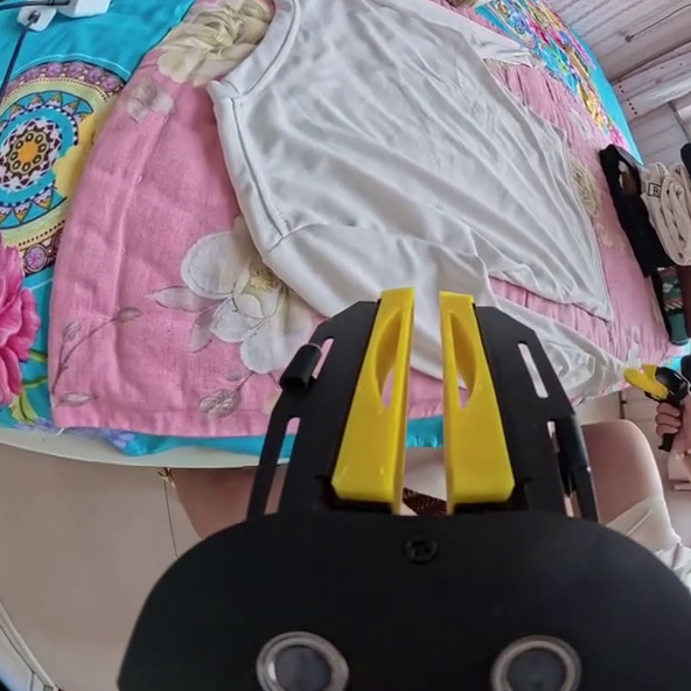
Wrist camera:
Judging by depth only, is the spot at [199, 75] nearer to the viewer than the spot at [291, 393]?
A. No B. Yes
A.

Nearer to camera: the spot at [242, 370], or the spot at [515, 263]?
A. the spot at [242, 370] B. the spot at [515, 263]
A.

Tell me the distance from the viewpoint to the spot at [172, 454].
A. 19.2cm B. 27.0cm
B.

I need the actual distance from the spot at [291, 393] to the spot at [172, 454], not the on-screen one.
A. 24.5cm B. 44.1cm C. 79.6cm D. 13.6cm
A.

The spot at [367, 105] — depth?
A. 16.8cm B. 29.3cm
B.

